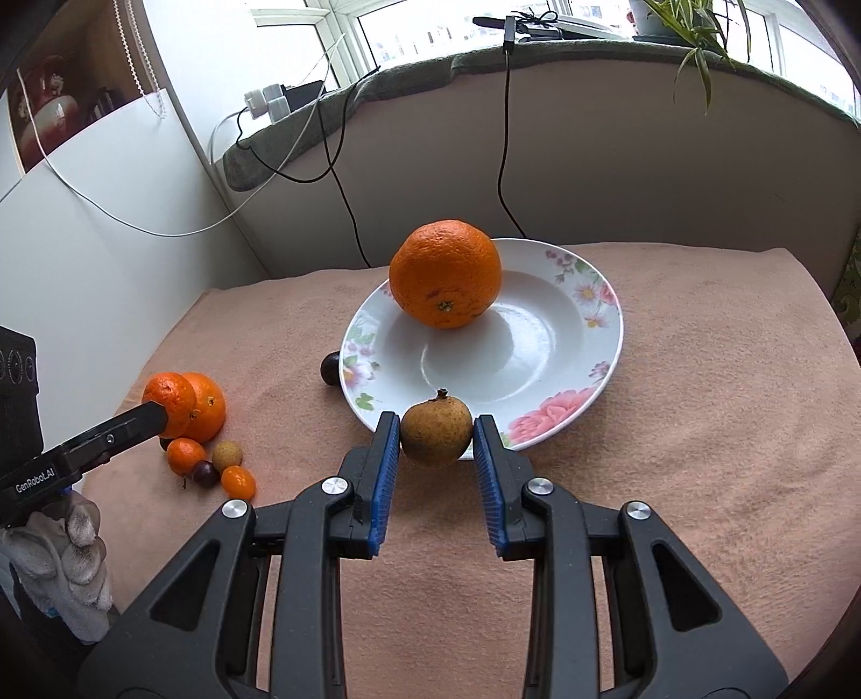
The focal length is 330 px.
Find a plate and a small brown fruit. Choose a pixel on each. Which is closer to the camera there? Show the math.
Plate: pixel (539, 355), depth ≈ 20.1 cm
Small brown fruit: pixel (437, 426), depth ≈ 11.6 cm
Comparison: 11.6 < 20.1
Closer to the camera: small brown fruit
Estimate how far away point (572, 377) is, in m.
0.165
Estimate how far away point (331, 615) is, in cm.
4.2
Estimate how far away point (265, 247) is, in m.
0.564
